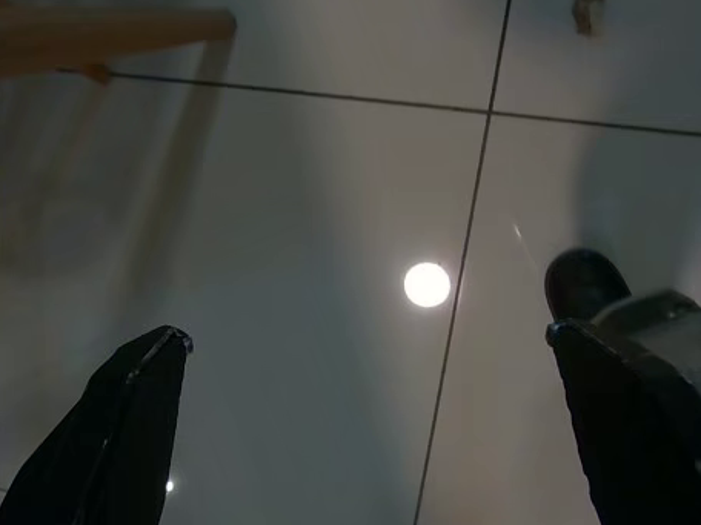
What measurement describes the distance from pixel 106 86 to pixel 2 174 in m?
0.202

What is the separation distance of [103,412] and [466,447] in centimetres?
67.3

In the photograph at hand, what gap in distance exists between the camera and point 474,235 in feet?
2.136

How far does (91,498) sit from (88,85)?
765 millimetres

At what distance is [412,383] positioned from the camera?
2.311ft

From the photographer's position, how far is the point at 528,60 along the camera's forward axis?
595 millimetres

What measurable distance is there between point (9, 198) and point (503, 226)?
2.034 feet

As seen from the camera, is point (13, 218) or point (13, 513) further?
point (13, 218)

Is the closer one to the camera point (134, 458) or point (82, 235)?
point (134, 458)

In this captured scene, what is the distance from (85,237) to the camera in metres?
0.778

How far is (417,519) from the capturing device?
741 mm

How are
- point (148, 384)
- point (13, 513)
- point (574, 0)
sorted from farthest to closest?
point (574, 0) > point (148, 384) > point (13, 513)

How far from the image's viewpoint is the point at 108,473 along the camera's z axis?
2.86 inches

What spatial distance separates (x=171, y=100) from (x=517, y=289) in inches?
17.10

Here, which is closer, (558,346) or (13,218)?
(558,346)

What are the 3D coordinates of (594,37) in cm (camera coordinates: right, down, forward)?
(21.9, -20.3, 57.7)

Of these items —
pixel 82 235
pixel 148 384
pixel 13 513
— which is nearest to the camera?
pixel 13 513

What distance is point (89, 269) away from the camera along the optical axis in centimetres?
78.2

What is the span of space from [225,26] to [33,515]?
63.1cm

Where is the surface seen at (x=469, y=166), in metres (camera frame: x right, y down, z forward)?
(0.119, -0.097, 0.639)

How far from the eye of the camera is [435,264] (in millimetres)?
667

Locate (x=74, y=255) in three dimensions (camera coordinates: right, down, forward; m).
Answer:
(-0.357, -0.009, 0.784)

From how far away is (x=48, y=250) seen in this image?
2.592ft
